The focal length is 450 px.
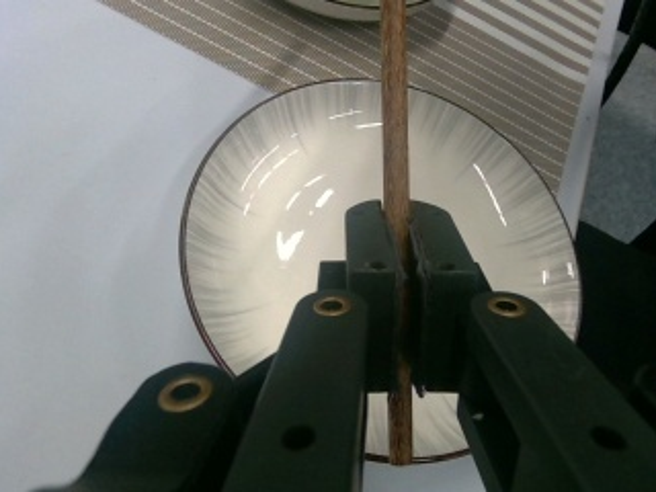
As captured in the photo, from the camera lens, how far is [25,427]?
179 millimetres

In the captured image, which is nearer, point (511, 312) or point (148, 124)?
point (511, 312)

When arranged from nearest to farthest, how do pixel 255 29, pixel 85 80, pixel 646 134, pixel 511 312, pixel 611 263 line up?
1. pixel 511 312
2. pixel 85 80
3. pixel 255 29
4. pixel 611 263
5. pixel 646 134

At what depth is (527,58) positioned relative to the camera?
32.5cm

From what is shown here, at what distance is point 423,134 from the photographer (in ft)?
0.80

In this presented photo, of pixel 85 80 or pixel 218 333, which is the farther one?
pixel 85 80

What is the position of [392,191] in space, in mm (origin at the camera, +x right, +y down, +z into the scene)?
(15, -13, 102)

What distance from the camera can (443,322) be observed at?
0.08m

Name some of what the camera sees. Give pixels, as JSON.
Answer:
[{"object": "chopstick", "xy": [396, 124]}]

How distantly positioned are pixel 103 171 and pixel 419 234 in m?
0.19

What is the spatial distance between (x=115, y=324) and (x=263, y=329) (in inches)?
2.56

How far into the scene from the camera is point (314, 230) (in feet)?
0.73

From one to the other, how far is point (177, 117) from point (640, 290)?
395 millimetres

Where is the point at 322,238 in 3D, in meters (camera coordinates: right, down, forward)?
(-0.002, -0.004, 0.221)

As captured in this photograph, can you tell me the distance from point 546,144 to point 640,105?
151.8 centimetres

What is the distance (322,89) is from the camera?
22.5 cm

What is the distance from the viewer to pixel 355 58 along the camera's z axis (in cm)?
29.2

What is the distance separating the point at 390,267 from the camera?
8.4 centimetres
